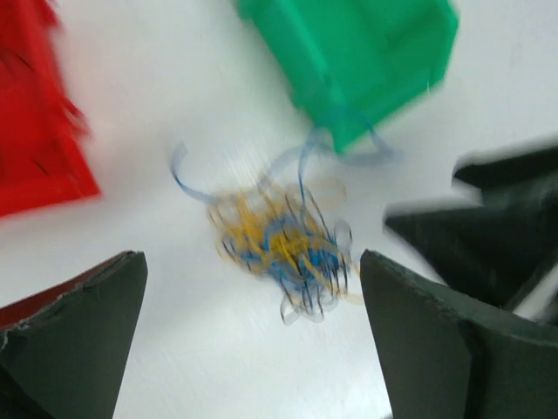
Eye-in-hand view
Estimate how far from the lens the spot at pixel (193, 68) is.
Somewhere near 12.8 inches.
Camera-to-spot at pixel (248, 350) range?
Around 13.5 inches.
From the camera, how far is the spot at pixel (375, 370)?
Roughly 14.7 inches from the viewpoint.
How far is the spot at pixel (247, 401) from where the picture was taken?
Estimated at 13.5 inches.
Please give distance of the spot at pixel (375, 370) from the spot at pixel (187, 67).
Roughly 13.1 inches.
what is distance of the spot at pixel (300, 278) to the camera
Roughly 13.9 inches from the viewpoint.
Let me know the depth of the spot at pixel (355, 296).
Looks like 14.4 inches.
